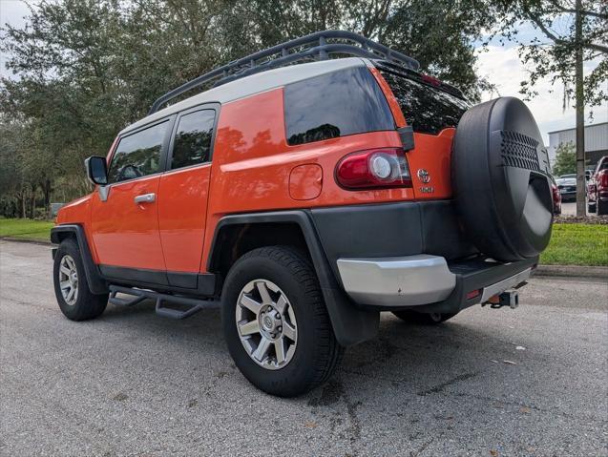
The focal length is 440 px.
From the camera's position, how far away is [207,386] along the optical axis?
2.97 meters

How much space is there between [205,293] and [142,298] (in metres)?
1.03

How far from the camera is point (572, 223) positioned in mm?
10938

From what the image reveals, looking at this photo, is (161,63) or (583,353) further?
(161,63)

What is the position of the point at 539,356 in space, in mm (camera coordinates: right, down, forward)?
(1777, 964, 3352)

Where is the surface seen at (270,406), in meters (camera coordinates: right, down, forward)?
(-0.20, 1.06, 2.65)

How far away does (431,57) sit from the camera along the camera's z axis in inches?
390

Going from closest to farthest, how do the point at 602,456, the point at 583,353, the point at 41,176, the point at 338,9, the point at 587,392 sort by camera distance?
the point at 602,456, the point at 587,392, the point at 583,353, the point at 338,9, the point at 41,176

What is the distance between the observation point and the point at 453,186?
2.53 meters

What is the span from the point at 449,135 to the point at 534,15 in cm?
948

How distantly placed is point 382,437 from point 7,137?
37329 millimetres

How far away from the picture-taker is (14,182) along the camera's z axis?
1357 inches

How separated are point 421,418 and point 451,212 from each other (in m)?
1.16

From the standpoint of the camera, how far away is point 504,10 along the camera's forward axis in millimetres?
9547

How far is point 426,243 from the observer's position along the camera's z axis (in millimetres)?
2320

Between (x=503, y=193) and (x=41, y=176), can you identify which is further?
(x=41, y=176)

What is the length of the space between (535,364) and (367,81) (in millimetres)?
2329

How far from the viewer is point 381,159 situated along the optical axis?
91.4 inches

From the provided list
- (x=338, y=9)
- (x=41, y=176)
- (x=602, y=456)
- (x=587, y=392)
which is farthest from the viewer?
(x=41, y=176)

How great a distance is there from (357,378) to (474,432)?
884 mm

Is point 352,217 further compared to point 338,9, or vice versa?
point 338,9

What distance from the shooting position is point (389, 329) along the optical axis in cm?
402

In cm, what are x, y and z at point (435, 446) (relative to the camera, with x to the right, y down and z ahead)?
(65, 107, 218)
